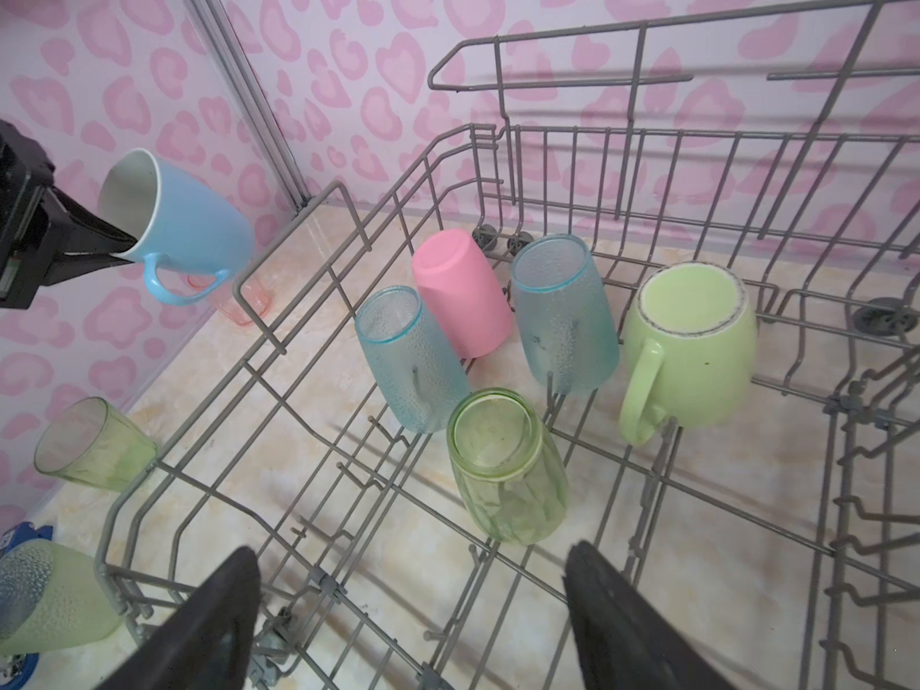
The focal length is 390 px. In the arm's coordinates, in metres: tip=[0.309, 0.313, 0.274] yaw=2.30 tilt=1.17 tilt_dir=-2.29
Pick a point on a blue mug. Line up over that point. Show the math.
Blue mug: at (197, 230)
Spot straight below the gripper: (498, 647)
Gap right in the image ≈ -0.188 m
Gap up in the image ≈ 0.254 m
Image right, in the arm's axes = (cos(yaw), sin(yaw)) = (cos(2.30), sin(2.30)) = (-0.666, 0.746)
Image up, in the arm's axes = (-sin(yaw), cos(yaw)) = (-0.746, -0.666)
Move = gap right * image right + gap up * image up = -0.188 * (-0.666, 0.746) + 0.254 * (-0.746, -0.666) = (-0.064, -0.309) m
Target = tip + move = (0.309, 0.313) + (-0.064, -0.309) = (0.245, 0.004) m
Distance to move = sqrt((-0.064)^2 + (-0.309)^2) = 0.316 m
Lined up before moving (within 0.02 m)? 0.316 >= 0.02, so no
